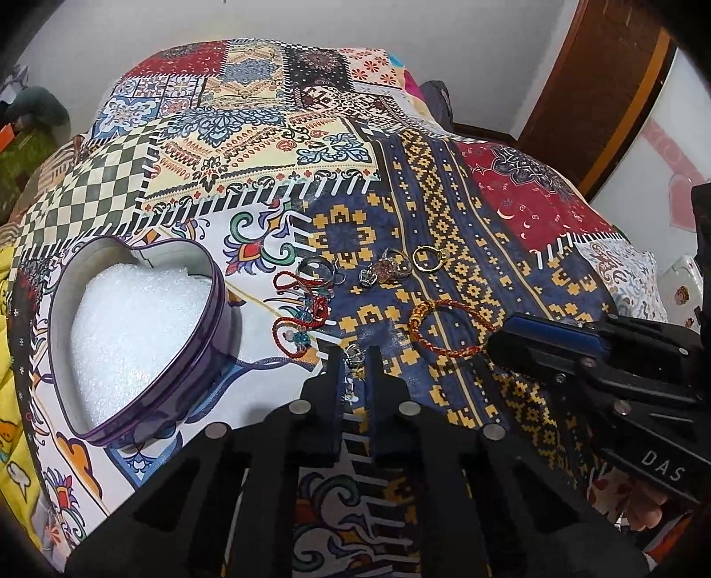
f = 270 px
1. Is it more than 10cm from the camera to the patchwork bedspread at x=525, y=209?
yes
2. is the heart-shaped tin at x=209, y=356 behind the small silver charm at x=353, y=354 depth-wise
no
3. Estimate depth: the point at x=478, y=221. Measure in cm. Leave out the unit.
19.4
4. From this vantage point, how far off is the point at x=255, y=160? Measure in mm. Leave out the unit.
159
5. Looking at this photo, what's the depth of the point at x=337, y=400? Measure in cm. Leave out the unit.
8.5
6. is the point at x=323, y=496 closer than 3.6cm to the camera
no
